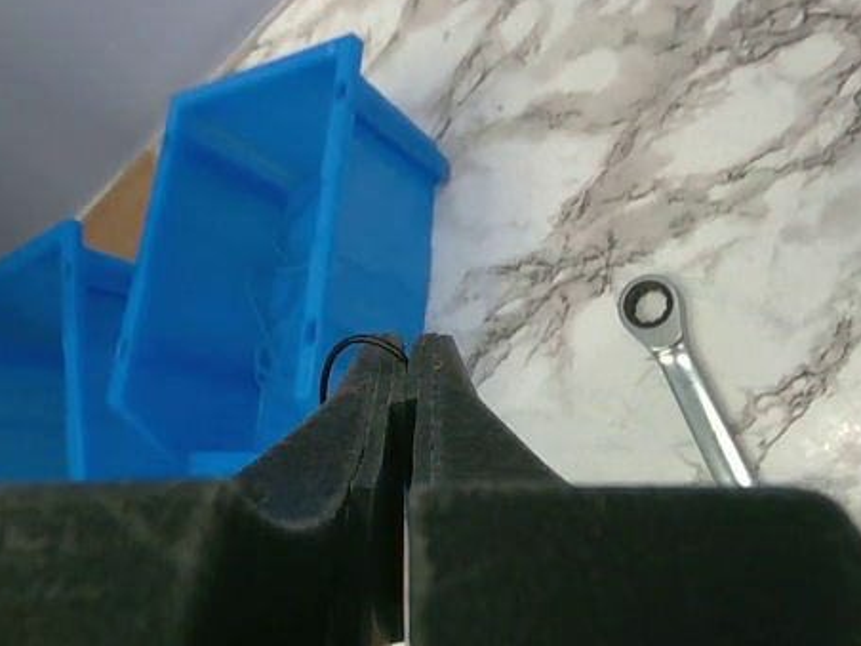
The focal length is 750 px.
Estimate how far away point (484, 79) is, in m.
0.506
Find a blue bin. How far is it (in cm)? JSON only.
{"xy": [284, 246], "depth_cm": 54.4}
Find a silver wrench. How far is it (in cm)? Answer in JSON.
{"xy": [650, 303], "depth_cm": 39.3}
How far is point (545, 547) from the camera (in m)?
0.032
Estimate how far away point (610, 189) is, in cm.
43.0
